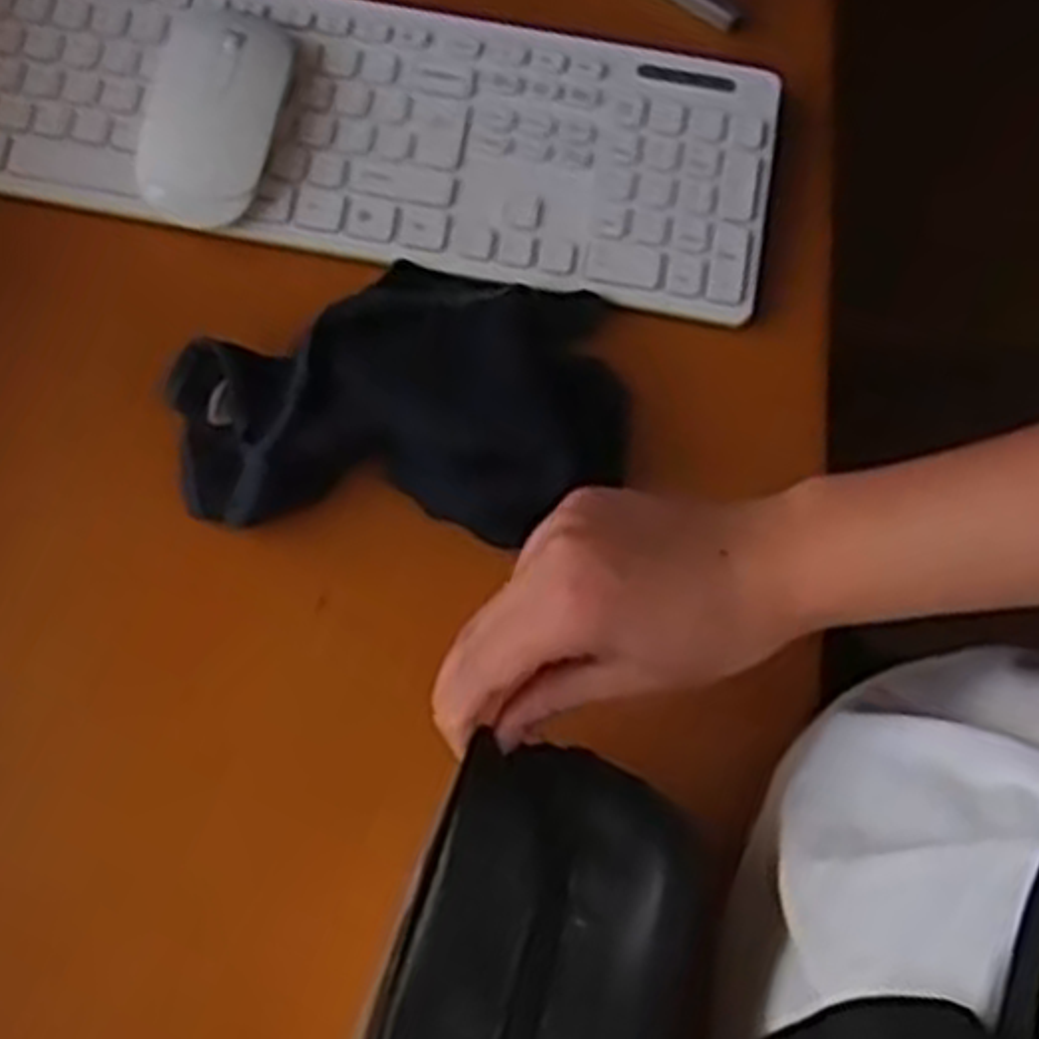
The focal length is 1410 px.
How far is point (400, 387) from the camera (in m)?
0.606
